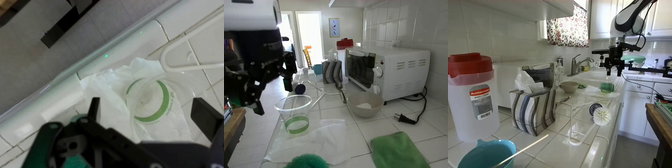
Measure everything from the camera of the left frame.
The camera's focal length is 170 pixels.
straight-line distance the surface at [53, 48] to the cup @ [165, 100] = 102.3 cm
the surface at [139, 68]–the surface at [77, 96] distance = 11.2 cm
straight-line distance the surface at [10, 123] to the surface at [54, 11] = 100.6 cm
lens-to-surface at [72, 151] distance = 11.5 cm
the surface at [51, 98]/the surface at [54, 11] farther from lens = the surface at [54, 11]
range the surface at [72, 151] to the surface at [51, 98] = 18.1 cm
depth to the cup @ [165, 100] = 29.6 cm
